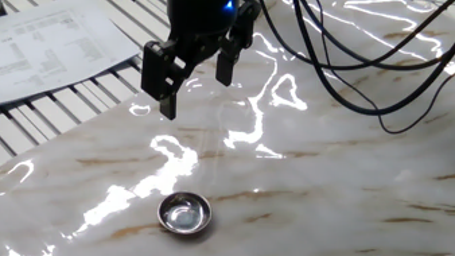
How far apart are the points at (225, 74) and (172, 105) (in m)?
0.090
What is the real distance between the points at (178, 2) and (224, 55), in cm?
13.2
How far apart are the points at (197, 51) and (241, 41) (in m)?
0.092
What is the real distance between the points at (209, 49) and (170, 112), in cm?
8.3
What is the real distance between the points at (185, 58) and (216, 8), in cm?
7.3
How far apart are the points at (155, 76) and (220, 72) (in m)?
0.130
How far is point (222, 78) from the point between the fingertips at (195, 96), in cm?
4.4
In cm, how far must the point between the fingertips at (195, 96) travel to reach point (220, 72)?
4.5
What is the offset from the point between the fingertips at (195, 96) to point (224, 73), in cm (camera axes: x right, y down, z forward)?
3.4, -2.9, 0.7
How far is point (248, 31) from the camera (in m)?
0.713
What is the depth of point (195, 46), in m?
0.662
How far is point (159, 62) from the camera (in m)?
0.642
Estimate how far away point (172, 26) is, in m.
0.646
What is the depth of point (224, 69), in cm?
74.9
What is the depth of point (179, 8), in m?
0.623
